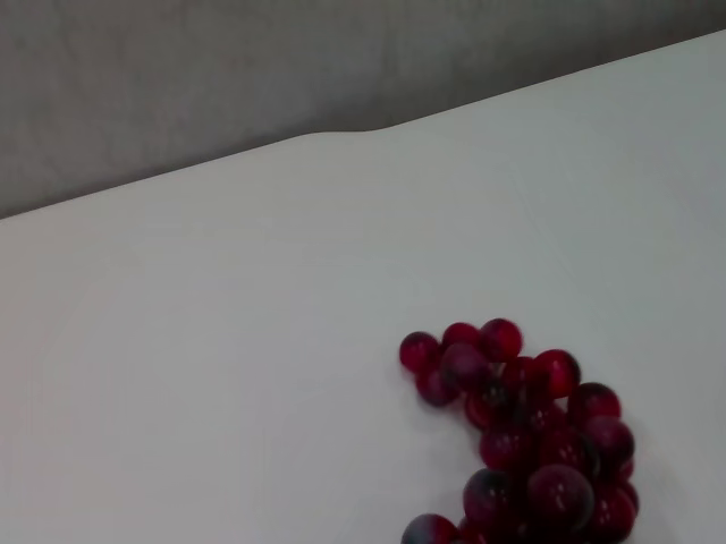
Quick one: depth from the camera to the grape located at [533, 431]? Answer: 267 millimeters
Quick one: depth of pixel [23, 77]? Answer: 449 millimeters
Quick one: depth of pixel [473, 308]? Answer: 352 millimeters
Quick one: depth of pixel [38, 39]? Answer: 438 millimeters
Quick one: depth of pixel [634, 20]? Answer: 562 millimeters
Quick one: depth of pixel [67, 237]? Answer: 477 millimeters
